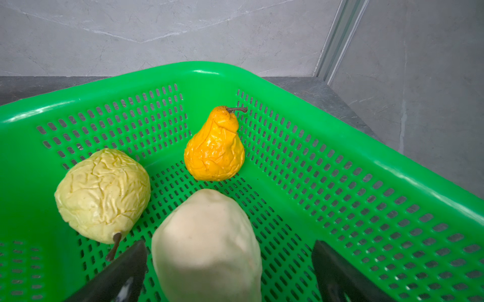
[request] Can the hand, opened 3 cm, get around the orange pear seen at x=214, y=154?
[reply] no
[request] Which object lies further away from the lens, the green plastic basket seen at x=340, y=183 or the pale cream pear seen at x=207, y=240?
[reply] the green plastic basket
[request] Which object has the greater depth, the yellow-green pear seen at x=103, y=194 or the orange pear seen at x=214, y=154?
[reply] the orange pear
